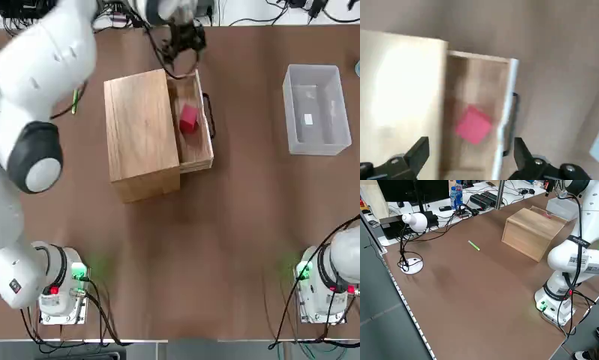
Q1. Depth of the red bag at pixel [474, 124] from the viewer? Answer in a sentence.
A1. The z-distance from the camera to the red bag at pixel [474, 124] is 32.9 centimetres.

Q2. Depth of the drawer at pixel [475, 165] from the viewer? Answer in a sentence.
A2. The z-distance from the camera to the drawer at pixel [475, 165] is 47.5 centimetres.

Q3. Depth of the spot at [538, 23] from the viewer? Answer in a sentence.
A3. The z-distance from the camera to the spot at [538, 23] is 45.8 centimetres.

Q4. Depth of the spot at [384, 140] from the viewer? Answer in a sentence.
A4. The z-distance from the camera to the spot at [384, 140] is 29.5 centimetres.

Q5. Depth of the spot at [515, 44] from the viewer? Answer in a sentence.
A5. The z-distance from the camera to the spot at [515, 44] is 46.7 centimetres.

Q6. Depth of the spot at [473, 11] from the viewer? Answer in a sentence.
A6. The z-distance from the camera to the spot at [473, 11] is 44.6 centimetres.

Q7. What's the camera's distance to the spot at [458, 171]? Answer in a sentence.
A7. In camera coordinates, the spot at [458, 171] has a depth of 46.3 centimetres.

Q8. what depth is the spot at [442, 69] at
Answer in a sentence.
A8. Relative to the camera, the spot at [442, 69] sits at a depth of 27.4 centimetres.

